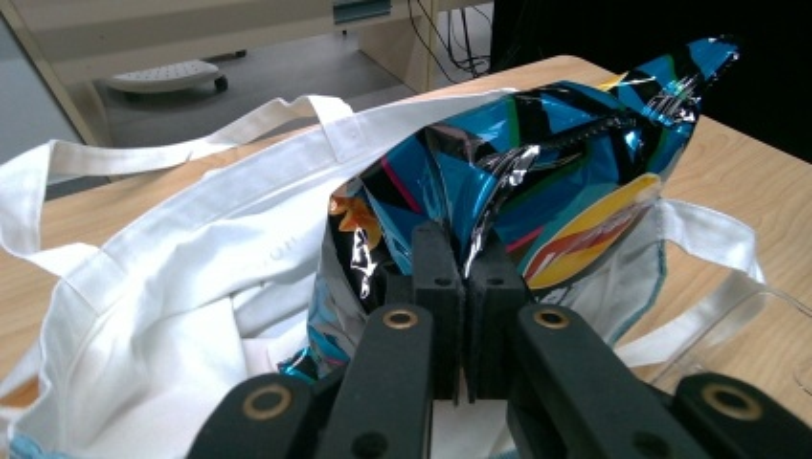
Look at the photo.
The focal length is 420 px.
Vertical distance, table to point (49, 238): 0.0cm.
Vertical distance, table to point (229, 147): 0.0cm.
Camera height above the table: 24.0cm.
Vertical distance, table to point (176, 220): 6.2cm.
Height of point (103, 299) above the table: 6.3cm.
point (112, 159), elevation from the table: 3.3cm.
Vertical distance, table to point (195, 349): 2.2cm.
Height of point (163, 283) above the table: 4.9cm.
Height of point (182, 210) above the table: 6.4cm.
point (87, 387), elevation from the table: 6.0cm.
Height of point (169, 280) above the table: 4.7cm.
